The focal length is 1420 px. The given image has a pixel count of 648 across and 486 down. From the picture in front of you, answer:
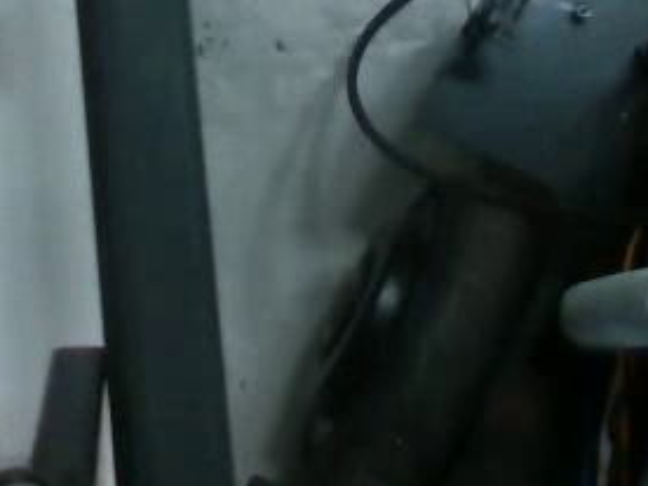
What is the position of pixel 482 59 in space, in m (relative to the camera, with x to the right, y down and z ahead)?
(0.078, -0.091, 0.708)

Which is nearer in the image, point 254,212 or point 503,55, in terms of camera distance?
point 503,55

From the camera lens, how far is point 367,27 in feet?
2.775

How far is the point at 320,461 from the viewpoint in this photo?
0.733 m

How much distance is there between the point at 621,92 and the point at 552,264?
92 mm

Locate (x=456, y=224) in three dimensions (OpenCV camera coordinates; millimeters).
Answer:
(63, -9, 690)

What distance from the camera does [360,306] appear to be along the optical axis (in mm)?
711

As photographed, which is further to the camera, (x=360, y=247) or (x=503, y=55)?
(x=360, y=247)

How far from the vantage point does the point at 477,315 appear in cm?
68.2

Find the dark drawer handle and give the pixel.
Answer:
(127, 36)

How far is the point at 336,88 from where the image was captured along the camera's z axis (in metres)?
0.845

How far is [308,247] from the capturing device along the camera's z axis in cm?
83.9

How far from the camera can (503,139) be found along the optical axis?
70.7cm

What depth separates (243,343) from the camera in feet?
2.716

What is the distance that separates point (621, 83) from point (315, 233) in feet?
0.691

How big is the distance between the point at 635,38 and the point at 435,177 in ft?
0.390

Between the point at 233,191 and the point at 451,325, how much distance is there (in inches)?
8.01
